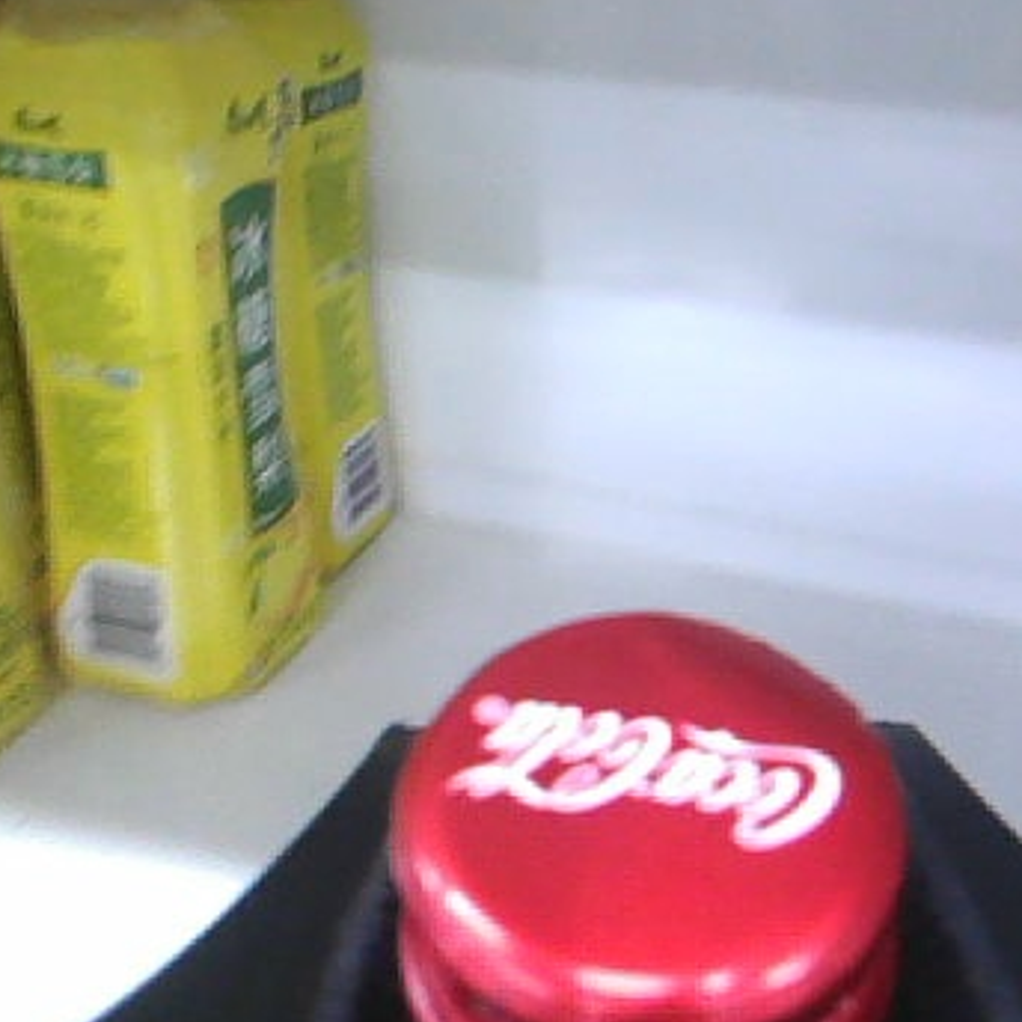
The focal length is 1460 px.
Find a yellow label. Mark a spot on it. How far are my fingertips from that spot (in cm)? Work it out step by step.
Where the fingertips would meet: at (644, 831), depth ≈ 12.0 cm
Yellow label: at (129, 147), depth ≈ 32.8 cm
Forward = object depth - fingertip depth = 32.8 - 12.0 = 20.8 cm
Right of the fingertips ≈ -11.4 cm
Down from the fingertips ≈ -10.1 cm
Total distance = sqrt(forward^2 + right^2 + down^2) = sqrt(20.8^2 + (-11.4)^2 + (-10.1)^2) = 25.8 cm
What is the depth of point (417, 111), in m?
0.437
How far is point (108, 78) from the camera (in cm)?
32.5
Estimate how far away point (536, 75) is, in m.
0.422
